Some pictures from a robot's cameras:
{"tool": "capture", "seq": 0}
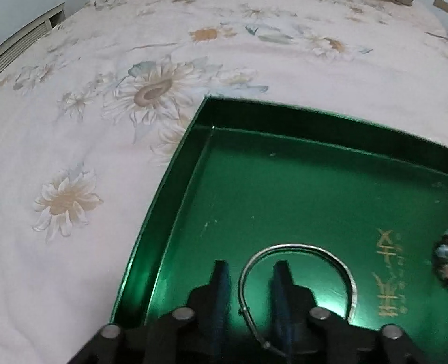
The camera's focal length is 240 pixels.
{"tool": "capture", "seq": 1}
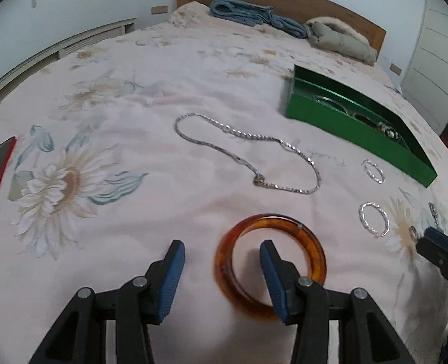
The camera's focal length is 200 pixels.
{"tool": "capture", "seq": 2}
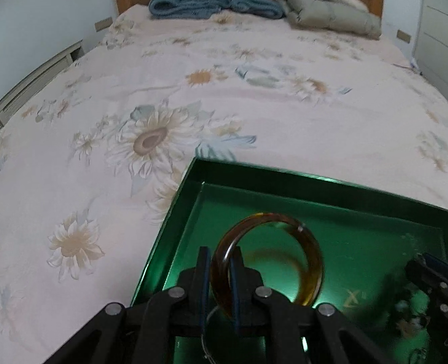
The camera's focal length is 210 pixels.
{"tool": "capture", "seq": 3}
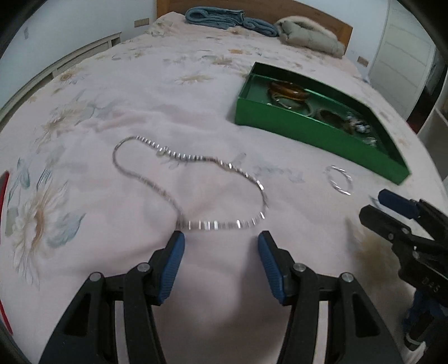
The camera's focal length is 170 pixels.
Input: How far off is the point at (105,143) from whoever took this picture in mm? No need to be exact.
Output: Looks like 162 mm.
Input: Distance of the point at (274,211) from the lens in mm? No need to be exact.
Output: Its depth is about 133 mm.
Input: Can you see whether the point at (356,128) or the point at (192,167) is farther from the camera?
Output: The point at (356,128) is the more distant one.
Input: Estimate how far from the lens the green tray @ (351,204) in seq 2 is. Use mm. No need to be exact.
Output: Estimated at 160 mm.
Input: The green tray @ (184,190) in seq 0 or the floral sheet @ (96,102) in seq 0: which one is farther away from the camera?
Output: The floral sheet.
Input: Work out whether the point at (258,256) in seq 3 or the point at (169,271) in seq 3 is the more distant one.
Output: The point at (258,256) in seq 3 is further.
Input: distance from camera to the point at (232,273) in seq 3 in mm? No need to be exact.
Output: Maybe 106 mm.
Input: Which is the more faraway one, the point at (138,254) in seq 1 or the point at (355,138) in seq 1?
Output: The point at (355,138) in seq 1 sits farther back.
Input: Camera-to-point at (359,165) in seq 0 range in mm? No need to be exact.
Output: Somewhere near 177 mm.
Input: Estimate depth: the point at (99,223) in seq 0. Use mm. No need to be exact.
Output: Estimated at 161 mm.
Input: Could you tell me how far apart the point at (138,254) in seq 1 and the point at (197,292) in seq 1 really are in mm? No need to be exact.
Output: ~46 mm
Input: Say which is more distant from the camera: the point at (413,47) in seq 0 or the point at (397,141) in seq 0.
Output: The point at (413,47) in seq 0 sits farther back.
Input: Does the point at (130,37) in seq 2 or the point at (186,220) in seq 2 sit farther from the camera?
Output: That's the point at (130,37) in seq 2.
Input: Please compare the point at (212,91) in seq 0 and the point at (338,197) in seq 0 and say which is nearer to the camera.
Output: It's the point at (338,197) in seq 0.
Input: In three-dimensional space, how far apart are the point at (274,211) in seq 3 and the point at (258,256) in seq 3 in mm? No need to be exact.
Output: About 39 mm, straight-line.
